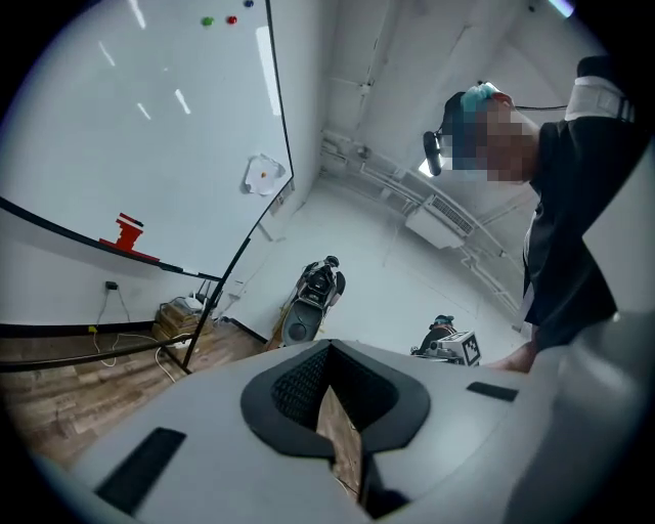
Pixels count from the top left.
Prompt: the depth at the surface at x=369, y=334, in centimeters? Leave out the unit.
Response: 231.7

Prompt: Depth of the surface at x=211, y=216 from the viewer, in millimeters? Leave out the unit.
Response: 589

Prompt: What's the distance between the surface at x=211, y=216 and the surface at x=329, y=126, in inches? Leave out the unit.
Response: 85.0

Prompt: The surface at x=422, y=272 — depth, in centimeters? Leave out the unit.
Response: 259.2

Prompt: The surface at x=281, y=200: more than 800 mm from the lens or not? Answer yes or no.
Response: yes

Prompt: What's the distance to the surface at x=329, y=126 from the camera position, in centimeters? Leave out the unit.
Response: 177.0

